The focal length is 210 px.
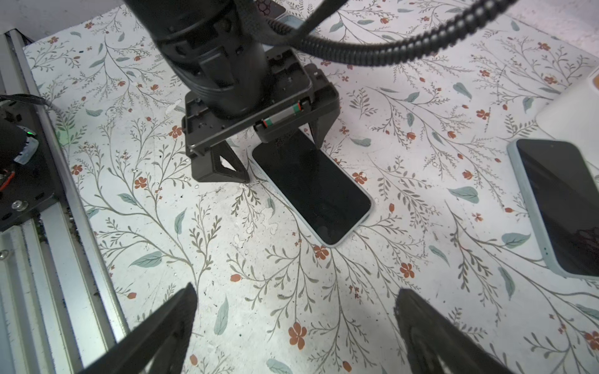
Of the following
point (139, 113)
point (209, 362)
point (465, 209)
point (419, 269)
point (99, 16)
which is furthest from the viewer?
point (99, 16)

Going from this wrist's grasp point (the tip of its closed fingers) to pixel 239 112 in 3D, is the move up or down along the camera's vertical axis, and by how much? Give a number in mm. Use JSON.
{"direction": "up", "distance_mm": 99}

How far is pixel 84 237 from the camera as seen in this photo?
0.235 metres

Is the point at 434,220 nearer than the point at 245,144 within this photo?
Yes

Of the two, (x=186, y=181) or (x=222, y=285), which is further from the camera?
(x=186, y=181)

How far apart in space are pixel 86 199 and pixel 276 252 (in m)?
0.242

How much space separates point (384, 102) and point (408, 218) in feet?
0.532

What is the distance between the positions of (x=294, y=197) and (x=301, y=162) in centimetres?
4.4

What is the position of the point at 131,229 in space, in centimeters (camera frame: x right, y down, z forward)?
(-18.8, 4.9, 23.8)

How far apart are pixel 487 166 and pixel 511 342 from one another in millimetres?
173

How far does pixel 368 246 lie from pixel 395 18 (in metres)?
0.394

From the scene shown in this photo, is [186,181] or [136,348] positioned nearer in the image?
[136,348]

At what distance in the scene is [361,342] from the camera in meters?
0.190

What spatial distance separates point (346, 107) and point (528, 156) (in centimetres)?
22.3

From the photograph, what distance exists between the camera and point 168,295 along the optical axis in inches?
8.23

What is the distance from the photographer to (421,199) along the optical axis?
24.3cm

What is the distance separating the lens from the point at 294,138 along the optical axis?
0.269 meters

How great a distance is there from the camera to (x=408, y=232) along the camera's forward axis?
0.228 m

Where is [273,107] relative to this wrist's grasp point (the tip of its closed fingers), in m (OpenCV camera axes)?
(-0.018, -0.102, 0.057)

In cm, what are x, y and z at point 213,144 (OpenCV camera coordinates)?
(-6.6, -2.9, 16.7)

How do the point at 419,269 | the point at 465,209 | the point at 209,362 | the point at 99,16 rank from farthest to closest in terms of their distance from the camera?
the point at 99,16
the point at 465,209
the point at 419,269
the point at 209,362

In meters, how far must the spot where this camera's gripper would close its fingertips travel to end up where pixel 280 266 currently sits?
0.127

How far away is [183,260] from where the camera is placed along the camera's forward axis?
22.3 cm

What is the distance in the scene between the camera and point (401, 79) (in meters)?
0.320

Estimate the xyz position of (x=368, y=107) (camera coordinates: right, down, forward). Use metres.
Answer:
(0.103, -0.101, 0.300)

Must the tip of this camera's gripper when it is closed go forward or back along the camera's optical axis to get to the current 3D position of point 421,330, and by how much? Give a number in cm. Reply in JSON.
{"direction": "back", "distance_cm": 1.7}

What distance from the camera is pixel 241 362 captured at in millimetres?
186
